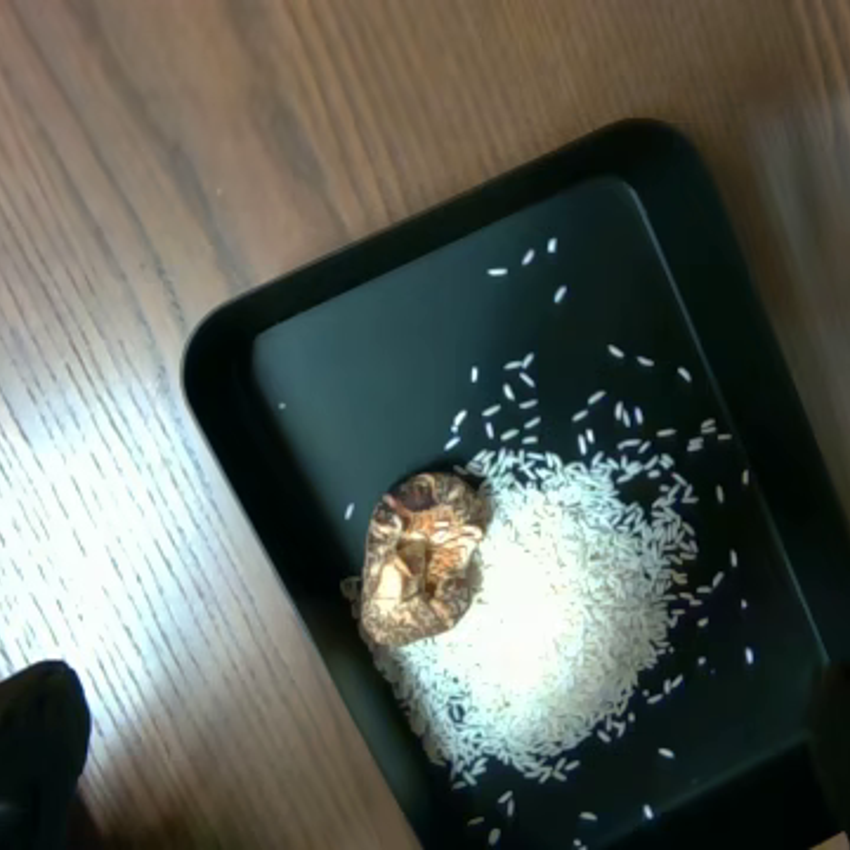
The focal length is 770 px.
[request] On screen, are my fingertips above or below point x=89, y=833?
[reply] The fingertips appear above point x=89, y=833 in the 2D image.
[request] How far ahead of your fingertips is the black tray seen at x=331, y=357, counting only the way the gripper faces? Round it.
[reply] 20 cm in the pointing direction.
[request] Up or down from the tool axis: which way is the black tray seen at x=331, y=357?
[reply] The gripper should go down.
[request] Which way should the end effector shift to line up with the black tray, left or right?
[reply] My answer: left.
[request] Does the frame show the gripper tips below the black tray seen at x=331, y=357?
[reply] Yes.
